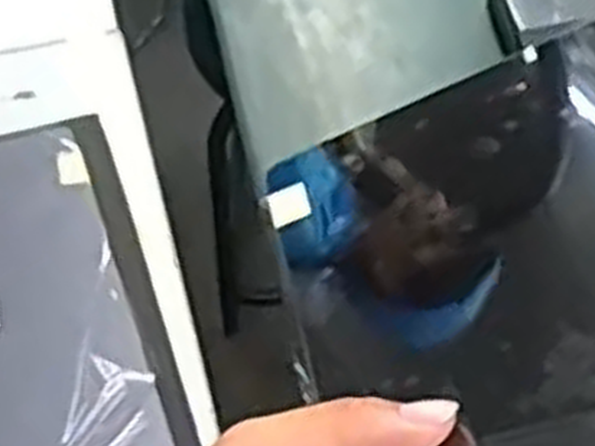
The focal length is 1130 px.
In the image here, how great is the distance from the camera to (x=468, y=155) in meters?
0.43

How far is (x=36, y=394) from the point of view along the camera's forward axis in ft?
1.85

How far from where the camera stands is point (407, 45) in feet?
1.87

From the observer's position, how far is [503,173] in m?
0.41

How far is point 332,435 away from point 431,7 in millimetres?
313

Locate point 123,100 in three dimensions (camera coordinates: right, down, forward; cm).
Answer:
(-10.9, -7.7, 73.3)

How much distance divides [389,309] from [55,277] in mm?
264

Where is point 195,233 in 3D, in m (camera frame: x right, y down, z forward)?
(-0.118, 0.013, 1.348)

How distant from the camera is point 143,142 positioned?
0.71 metres

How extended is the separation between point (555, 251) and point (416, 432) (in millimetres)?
94

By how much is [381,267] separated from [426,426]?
0.09 meters

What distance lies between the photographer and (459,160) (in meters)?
0.42

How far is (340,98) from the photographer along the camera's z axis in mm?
564

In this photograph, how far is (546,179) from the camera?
0.40m

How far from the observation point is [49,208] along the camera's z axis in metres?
0.63

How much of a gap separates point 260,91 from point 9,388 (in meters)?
0.19

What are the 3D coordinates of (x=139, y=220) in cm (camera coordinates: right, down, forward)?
(-8.9, -0.1, 65.0)

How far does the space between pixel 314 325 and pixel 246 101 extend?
0.667ft
